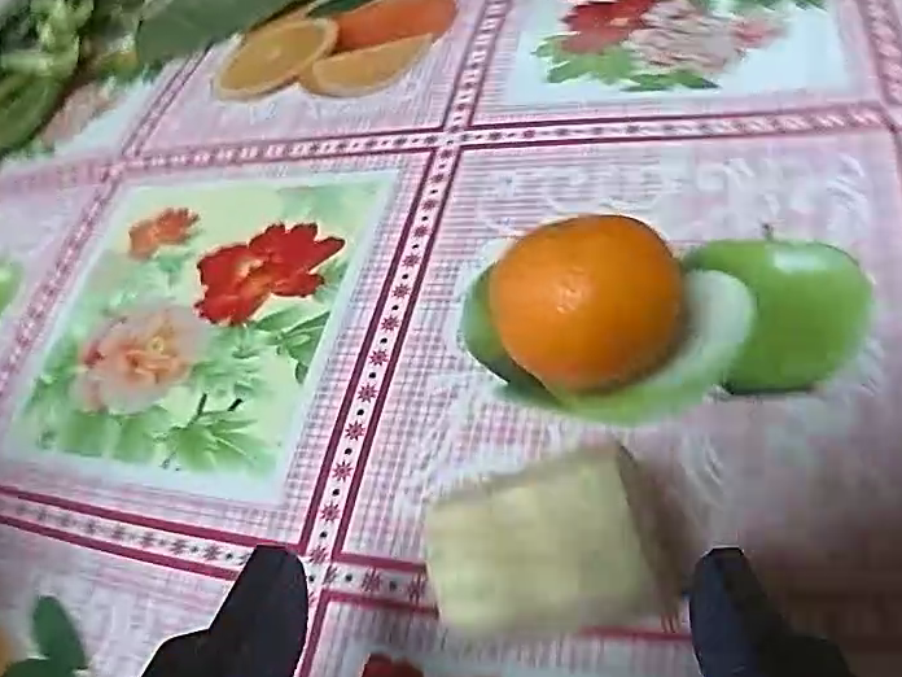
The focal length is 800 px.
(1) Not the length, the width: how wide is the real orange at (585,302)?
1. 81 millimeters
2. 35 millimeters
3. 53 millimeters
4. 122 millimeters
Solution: 2.
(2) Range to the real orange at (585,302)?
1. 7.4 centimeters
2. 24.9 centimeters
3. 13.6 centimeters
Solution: 3.
